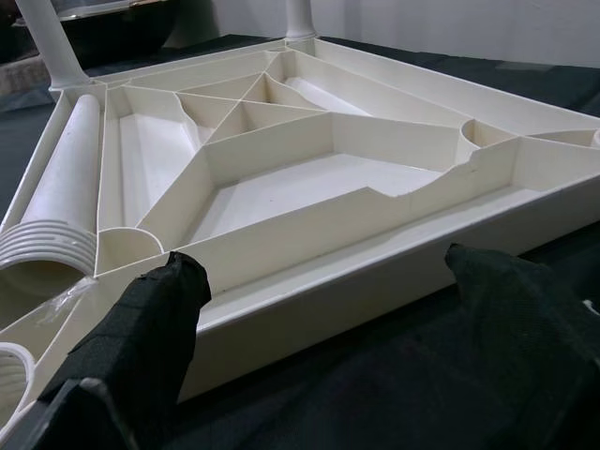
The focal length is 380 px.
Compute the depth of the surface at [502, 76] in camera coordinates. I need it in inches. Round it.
17 in, roughly.

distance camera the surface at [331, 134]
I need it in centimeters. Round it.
Its depth is about 29 cm.

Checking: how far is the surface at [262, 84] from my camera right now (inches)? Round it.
I'd say 15 in.

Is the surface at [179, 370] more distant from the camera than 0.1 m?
Nope

